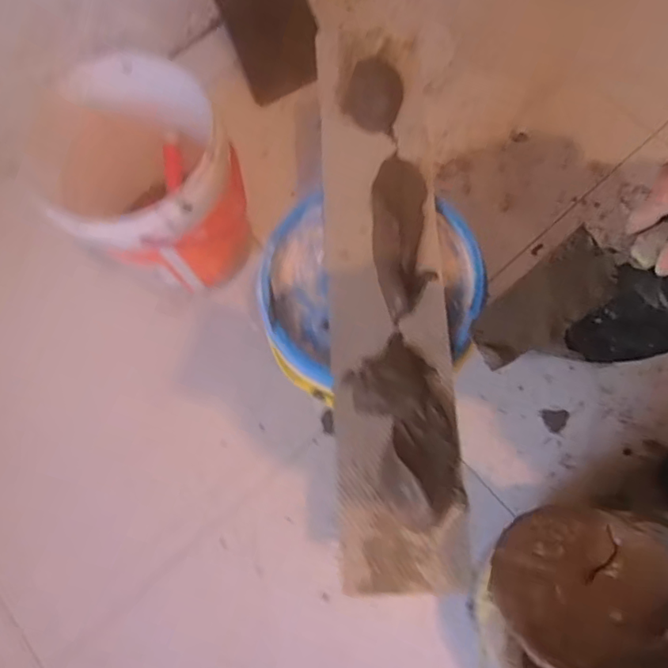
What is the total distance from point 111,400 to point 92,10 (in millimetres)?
739

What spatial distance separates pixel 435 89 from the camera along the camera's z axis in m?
1.15

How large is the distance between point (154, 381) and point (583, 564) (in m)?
0.80

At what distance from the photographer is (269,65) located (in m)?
1.12

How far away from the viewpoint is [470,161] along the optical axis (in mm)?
1136

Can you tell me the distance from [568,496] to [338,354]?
534 mm

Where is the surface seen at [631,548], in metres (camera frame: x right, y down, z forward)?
(0.265, 0.191, 0.492)

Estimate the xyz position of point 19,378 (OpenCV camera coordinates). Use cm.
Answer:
(-67.5, 9.6, 118.7)

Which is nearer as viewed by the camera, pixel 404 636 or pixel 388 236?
pixel 388 236

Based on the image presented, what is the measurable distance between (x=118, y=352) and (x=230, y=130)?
0.50 meters

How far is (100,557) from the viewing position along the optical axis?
3.325 ft

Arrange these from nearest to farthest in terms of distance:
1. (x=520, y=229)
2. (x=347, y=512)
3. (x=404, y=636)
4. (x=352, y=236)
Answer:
(x=347, y=512)
(x=352, y=236)
(x=404, y=636)
(x=520, y=229)

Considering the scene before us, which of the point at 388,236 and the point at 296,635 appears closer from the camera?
the point at 388,236

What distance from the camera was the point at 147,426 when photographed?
104.5 cm

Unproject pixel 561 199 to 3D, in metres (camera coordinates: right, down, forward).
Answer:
(0.455, -0.268, 1.105)

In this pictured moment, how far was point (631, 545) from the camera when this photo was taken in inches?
19.42

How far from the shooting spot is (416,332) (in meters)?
0.69

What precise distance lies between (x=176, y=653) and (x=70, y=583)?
23.4 centimetres

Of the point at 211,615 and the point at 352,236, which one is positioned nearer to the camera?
the point at 352,236

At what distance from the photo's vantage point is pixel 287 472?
995 mm

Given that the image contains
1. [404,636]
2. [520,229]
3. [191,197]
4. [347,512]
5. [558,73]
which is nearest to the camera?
[347,512]

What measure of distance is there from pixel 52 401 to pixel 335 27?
103.0cm

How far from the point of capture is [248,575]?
3.161 feet
